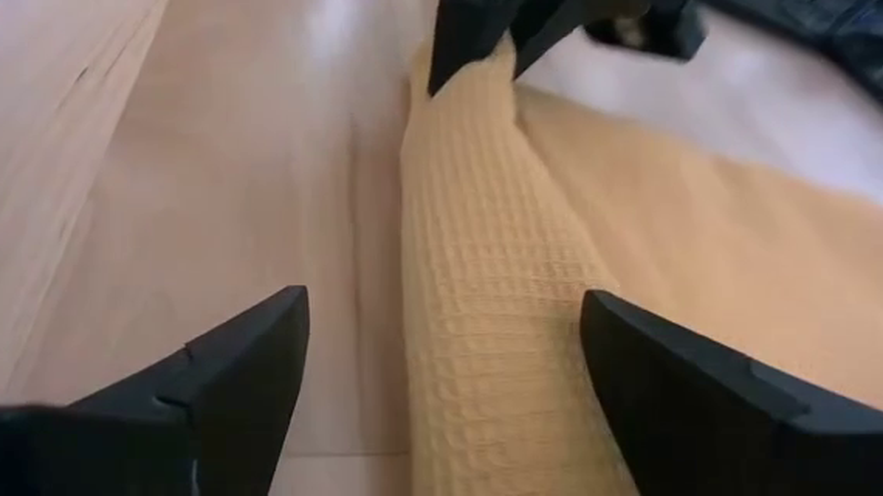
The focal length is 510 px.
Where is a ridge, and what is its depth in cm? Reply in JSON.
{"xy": [485, 248], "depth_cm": 12.4}
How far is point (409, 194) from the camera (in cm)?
14.4
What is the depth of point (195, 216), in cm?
12.6
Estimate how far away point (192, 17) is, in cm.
17.8
